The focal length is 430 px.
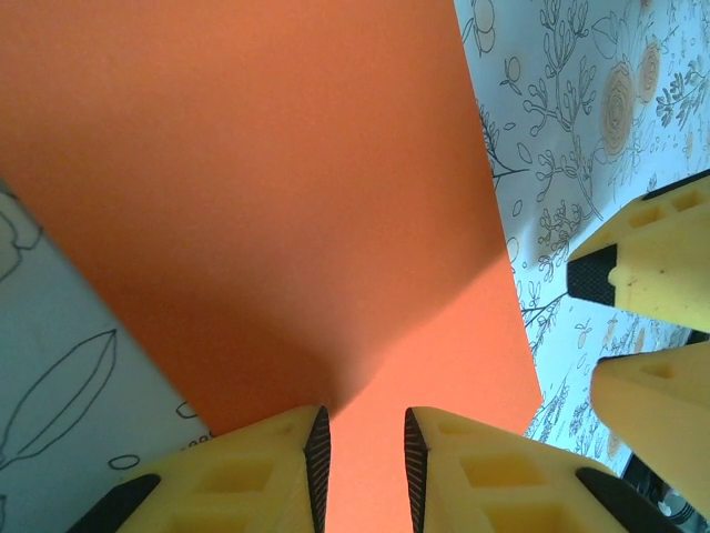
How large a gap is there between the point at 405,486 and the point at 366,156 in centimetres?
9.1

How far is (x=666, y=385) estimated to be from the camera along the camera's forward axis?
0.283 feet

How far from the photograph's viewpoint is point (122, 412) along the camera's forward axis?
67mm

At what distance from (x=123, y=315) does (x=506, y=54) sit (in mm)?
117

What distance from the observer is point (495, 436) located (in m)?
0.074

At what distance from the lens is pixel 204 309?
0.240 ft

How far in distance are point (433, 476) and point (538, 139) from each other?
0.380 feet

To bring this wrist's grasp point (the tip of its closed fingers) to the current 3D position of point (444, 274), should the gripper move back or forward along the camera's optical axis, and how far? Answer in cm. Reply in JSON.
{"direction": "forward", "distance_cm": 2.3}

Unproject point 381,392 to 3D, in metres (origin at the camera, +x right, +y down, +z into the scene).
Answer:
(0.006, 0.031, 0.107)

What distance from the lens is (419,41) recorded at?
97mm

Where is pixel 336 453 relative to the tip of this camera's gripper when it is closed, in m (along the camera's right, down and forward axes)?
(-0.007, 0.009, 0.006)

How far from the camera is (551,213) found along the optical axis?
6.20 inches

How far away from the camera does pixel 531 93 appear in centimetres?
13.4

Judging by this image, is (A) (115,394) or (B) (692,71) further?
(B) (692,71)

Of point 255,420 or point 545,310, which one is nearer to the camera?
point 255,420

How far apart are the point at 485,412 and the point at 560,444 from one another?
0.090m

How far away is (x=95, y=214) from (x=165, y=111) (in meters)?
0.018

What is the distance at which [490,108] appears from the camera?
0.121 m

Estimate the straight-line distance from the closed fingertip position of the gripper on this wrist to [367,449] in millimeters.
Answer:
17

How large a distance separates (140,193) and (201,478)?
0.145 feet

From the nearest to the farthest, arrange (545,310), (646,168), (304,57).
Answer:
1. (304,57)
2. (545,310)
3. (646,168)

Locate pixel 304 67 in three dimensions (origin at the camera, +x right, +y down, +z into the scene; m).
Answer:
(-0.010, -0.036, 0.078)

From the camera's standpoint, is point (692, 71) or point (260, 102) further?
point (692, 71)

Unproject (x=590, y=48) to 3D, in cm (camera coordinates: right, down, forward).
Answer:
(8.5, -8.1, 15.7)

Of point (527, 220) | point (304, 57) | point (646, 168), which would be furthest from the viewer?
point (646, 168)

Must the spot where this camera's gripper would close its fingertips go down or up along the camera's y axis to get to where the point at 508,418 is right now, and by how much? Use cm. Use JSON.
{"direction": "down", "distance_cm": 2.1}

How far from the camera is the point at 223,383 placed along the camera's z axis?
0.255ft
